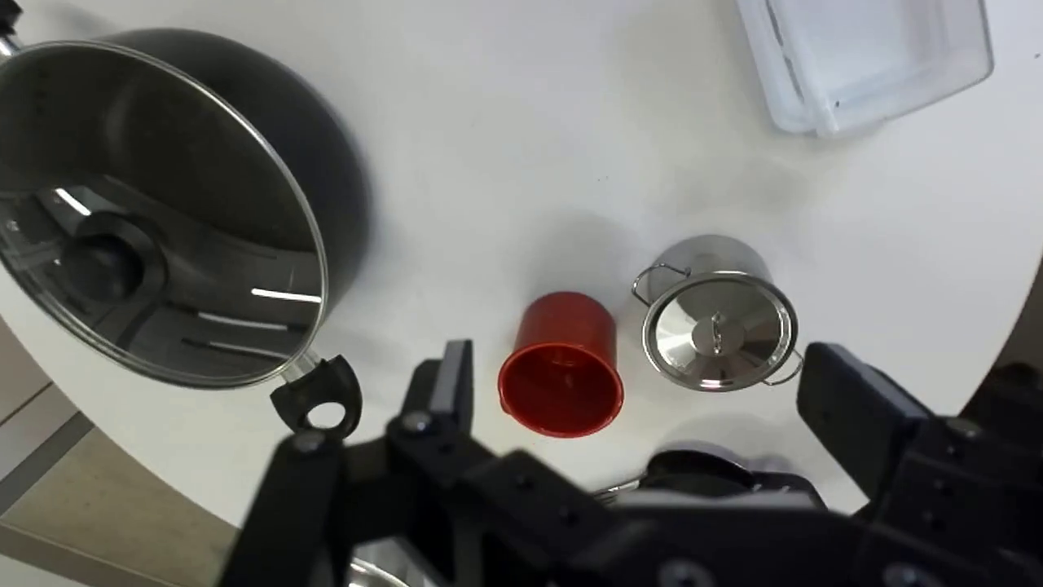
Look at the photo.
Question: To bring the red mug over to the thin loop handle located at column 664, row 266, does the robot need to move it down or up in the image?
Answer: Up.

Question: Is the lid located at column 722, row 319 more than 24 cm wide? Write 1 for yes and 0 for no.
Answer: 0

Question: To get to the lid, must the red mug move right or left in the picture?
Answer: Right.

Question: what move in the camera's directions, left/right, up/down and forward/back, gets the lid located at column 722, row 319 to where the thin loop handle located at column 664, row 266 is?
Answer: 3.1 cm left, 3.7 cm up, 3.4 cm forward.

